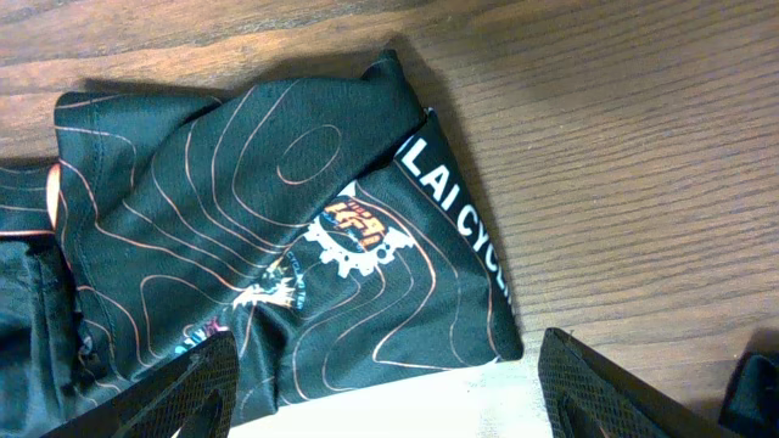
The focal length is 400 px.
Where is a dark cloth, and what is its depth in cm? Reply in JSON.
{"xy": [269, 219], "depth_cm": 18.7}
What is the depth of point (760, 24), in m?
0.158
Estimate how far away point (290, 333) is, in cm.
21.9
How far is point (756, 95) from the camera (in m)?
0.165
